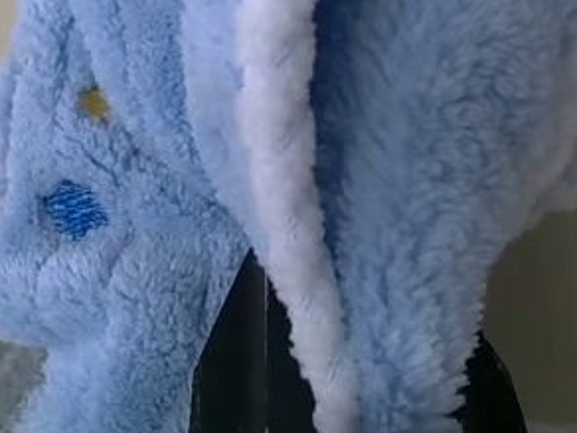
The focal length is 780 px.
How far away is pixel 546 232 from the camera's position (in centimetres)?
16.3

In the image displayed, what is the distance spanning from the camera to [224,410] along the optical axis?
8.7 centimetres

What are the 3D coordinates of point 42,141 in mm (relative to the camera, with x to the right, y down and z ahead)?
(-38, -12, 119)

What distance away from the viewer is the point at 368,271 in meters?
0.08

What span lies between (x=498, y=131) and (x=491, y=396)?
29 mm

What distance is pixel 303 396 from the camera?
0.08 meters

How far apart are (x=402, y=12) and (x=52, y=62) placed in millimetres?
60

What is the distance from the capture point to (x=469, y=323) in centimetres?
8.1

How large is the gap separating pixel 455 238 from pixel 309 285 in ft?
0.05

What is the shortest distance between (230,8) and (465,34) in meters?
0.02

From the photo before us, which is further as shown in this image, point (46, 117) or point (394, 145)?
point (46, 117)

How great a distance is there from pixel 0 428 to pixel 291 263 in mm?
74

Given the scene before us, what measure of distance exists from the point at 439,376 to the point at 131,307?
0.05 metres

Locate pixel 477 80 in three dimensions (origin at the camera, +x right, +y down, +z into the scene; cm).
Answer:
(1.9, -1.4, 7.9)

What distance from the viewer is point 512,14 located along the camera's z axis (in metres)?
0.08

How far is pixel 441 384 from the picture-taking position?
8.0 cm

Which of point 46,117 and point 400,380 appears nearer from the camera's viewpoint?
point 400,380

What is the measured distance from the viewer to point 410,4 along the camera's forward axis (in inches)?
3.16

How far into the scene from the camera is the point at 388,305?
0.08 m

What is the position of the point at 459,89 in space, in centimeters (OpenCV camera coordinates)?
(1.7, -1.3, 8.0)
